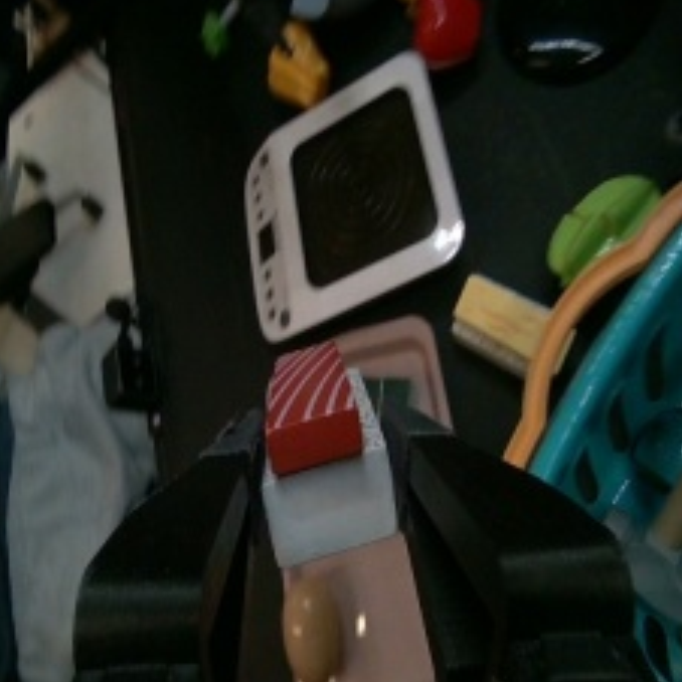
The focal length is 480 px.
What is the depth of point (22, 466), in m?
0.636
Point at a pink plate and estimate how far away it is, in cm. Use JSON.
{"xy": [366, 662], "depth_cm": 34.4}
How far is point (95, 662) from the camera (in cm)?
7.1
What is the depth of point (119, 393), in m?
0.436
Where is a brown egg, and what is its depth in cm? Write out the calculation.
Position in the image: (321, 632)
Opposite edges: (284, 640), (341, 634)
Size in pixels = sqrt((341 - 284)^2 + (640 - 634)^2) = 57 px
Actual size ≈ 4.2 cm
Distance = focal length * actual size / size in pixels = 480 * 4.2 / 57 = 35.4 cm
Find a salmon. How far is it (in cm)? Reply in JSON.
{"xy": [315, 451], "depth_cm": 11.0}
